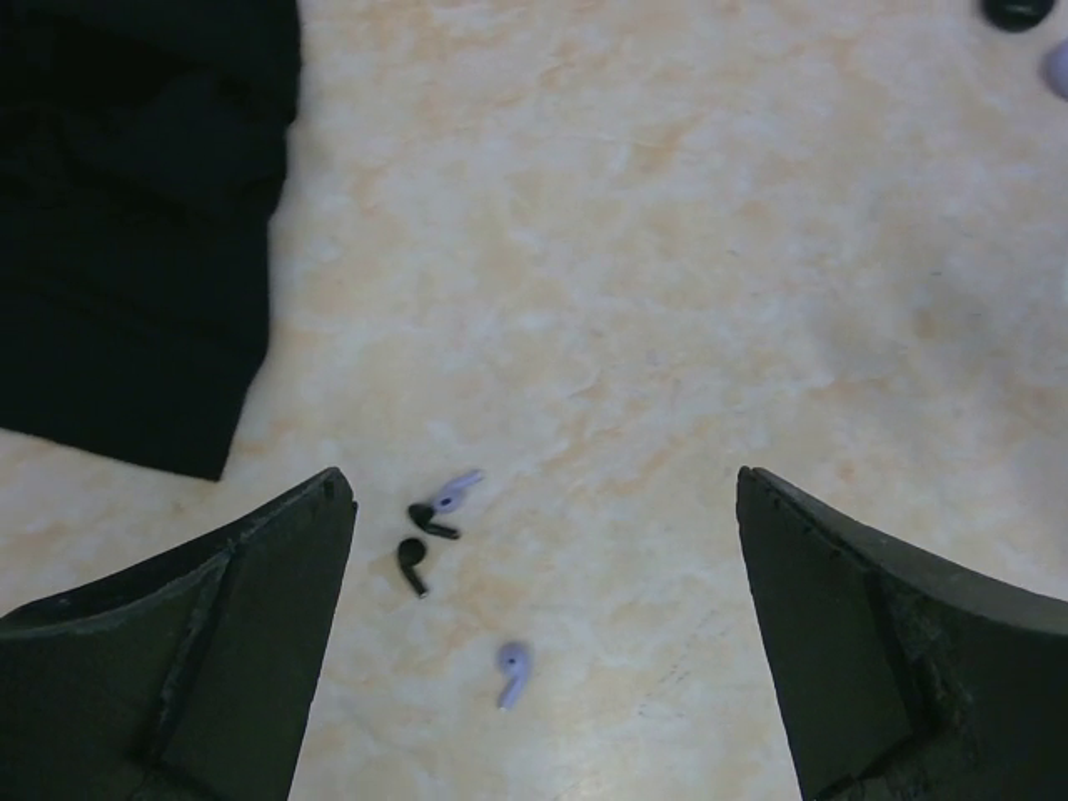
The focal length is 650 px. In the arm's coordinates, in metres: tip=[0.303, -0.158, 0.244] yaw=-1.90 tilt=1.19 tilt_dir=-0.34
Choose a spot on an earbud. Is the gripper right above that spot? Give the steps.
Earbud: pixel (513, 658)
Where the gripper would land: (547, 564)
Gap right in the image ≈ -0.018 m
Gap up in the image ≈ -0.049 m
Image right, in the arm's axes = (cos(yaw), sin(yaw)) = (cos(-1.90), sin(-1.90)) = (-0.323, -0.946)
Image up, in the arm's axes = (-sin(yaw), cos(yaw)) = (0.946, -0.323)
Move = gap right · image right + gap up · image up = -0.018 · (-0.323, -0.946) + (-0.049) · (0.946, -0.323) = (-0.041, 0.033) m
Target = tip + move = (0.303, -0.158) + (-0.041, 0.033) = (0.262, -0.125) m
Distance to move = √((-0.041)² + 0.033²) = 0.053 m
Lined up (within 0.02 m)? 0.053 ≥ 0.02, so no
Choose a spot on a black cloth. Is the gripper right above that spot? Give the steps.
Black cloth: pixel (151, 109)
Where the gripper would land: (547, 564)
Gap right in the image ≈ -0.220 m
Gap up in the image ≈ 0.239 m
Image right, in the arm's axes = (cos(yaw), sin(yaw)) = (cos(-1.90), sin(-1.90)) = (-0.323, -0.946)
Image up, in the arm's axes = (-sin(yaw), cos(yaw)) = (0.946, -0.323)
Move = gap right · image right + gap up · image up = -0.220 · (-0.323, -0.946) + 0.239 · (0.946, -0.323) = (0.297, 0.131) m
Target = tip + move = (0.303, -0.158) + (0.297, 0.131) = (0.600, -0.027) m
Distance to move = √(0.297² + 0.131²) = 0.325 m
Lined up (within 0.02 m)? 0.325 ≥ 0.02, so no
